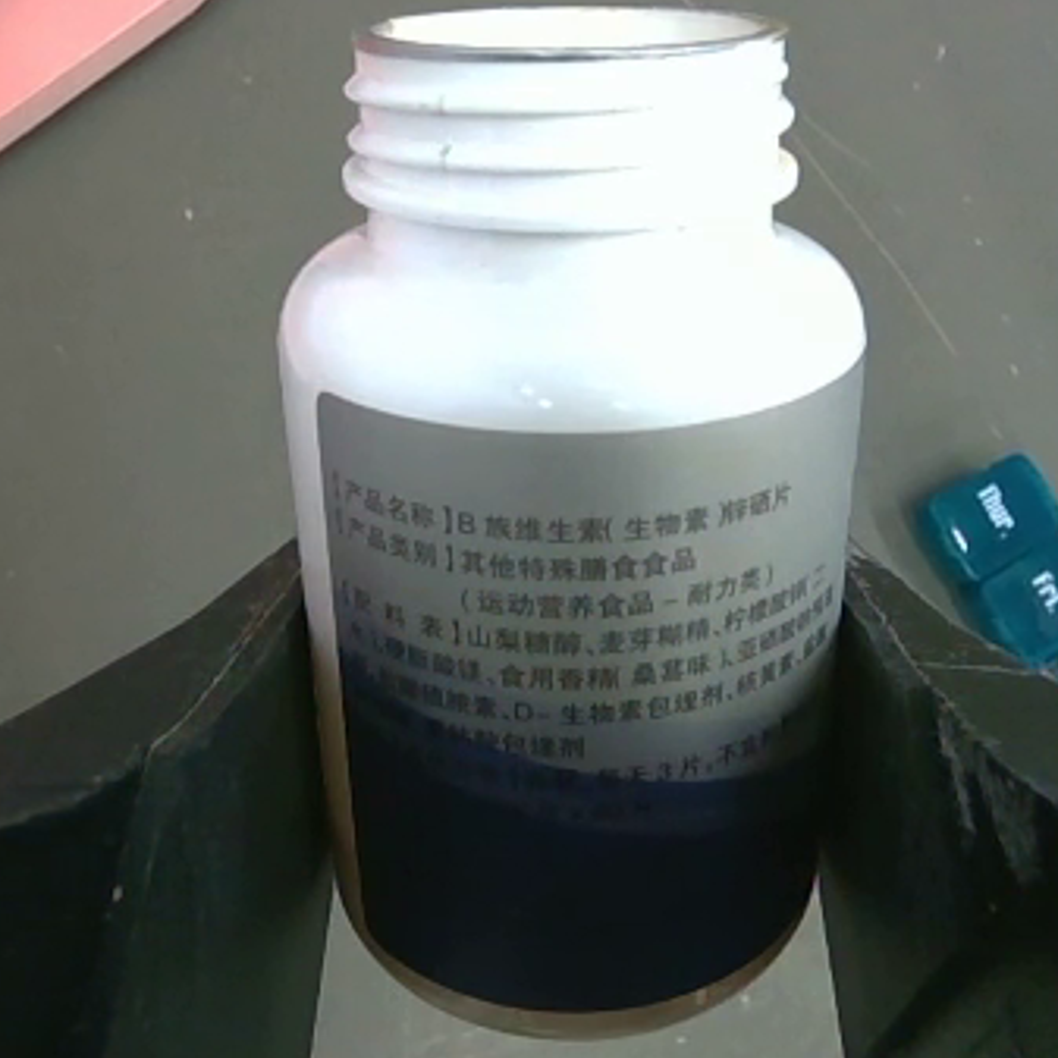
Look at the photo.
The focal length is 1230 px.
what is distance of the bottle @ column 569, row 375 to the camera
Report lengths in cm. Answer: Its depth is about 9.2 cm.
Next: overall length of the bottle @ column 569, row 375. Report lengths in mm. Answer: It's about 94 mm long.
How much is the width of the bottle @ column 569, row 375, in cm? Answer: The bottle @ column 569, row 375: about 4.8 cm.
